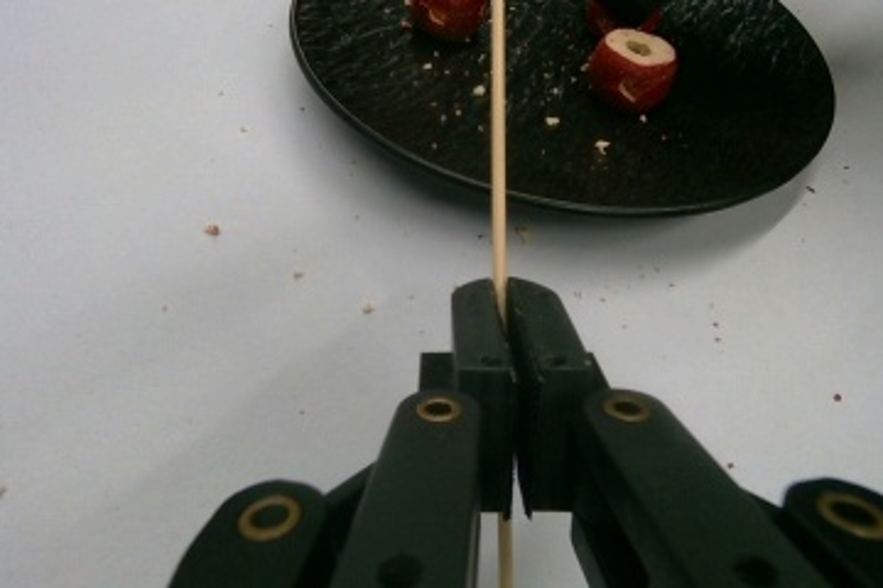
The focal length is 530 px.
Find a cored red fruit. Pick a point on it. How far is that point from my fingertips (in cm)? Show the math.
Where the fingertips would meet: pixel (489, 329), depth ≈ 11.4 cm
Cored red fruit: pixel (634, 62), depth ≈ 18.4 cm
Forward = object depth - fingertip depth = 18.4 - 11.4 = 7.0 cm
Right of the fingertips ≈ 5.6 cm
Down from the fingertips ≈ -8.8 cm
Straight-line distance = sqrt(forward^2 + right^2 + down^2) = sqrt(7.0^2 + 5.6^2 + (-8.8)^2) = 12.6 cm
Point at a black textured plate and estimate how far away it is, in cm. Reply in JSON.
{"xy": [695, 158], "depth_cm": 18.1}
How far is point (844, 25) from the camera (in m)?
0.272
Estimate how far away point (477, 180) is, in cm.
15.3
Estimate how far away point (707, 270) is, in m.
0.171
